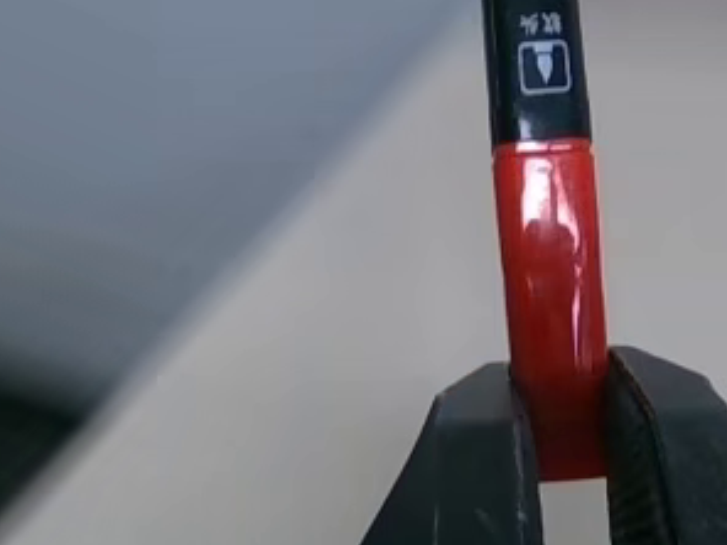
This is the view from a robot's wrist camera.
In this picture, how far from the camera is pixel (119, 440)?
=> 30.3 centimeters
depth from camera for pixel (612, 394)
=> 9.3 centimeters
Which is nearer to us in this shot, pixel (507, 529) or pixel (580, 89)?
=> pixel (507, 529)
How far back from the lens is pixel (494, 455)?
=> 7.9 centimeters
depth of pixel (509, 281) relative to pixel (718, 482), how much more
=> 3.1 centimeters
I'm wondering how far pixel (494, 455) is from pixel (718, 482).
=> 1.8 centimeters
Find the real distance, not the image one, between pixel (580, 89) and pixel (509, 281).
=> 2.2 centimeters
